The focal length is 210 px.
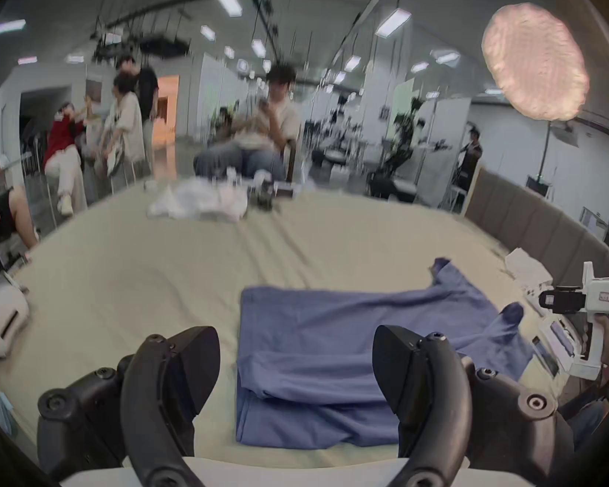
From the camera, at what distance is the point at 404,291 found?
440mm

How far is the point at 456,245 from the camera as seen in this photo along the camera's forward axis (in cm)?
73.2

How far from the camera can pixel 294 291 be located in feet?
1.308

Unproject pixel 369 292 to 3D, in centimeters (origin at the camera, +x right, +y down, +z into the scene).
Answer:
(13.9, 10.6, 43.1)

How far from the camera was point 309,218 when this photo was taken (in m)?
0.714

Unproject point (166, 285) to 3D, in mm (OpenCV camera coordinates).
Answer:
(-268, 85, 345)

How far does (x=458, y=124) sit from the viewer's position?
207.7cm

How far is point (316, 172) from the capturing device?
12.151 feet

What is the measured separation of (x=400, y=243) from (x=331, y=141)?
3.775m

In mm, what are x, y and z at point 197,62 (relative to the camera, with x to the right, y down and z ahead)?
(-3324, -5651, 4278)

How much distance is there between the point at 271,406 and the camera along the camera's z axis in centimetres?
20.9

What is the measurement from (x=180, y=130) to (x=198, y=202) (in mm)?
7040

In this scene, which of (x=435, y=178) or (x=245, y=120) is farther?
(x=435, y=178)

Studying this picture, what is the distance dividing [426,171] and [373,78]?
365.0 cm

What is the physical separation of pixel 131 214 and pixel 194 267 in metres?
0.397

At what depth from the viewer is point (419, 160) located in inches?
127.80

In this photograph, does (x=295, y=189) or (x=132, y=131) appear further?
(x=132, y=131)

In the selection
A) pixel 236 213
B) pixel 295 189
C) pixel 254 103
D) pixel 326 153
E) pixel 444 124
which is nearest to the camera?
pixel 236 213

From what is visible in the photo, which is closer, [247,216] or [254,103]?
[247,216]

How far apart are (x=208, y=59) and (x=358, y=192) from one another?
6.694m

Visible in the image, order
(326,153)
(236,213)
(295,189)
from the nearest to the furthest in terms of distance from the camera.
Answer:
1. (236,213)
2. (295,189)
3. (326,153)

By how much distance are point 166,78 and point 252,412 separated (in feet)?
26.671

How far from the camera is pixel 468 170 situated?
10.229 feet
